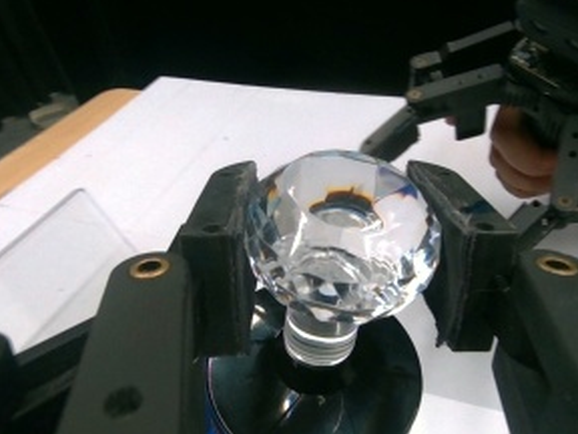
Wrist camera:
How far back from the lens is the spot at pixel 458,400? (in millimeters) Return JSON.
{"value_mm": 229}
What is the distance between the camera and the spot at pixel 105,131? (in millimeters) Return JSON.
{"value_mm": 503}
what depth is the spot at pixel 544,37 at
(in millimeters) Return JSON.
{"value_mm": 188}
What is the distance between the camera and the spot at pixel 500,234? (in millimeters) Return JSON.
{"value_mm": 72}
